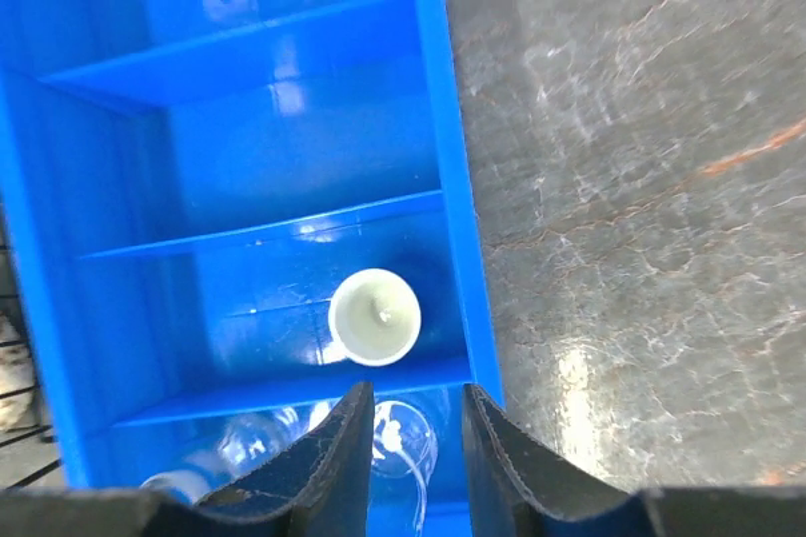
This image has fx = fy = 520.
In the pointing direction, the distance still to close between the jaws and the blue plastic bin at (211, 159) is 6.9 inches.
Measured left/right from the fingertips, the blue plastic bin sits 4.5 inches left.
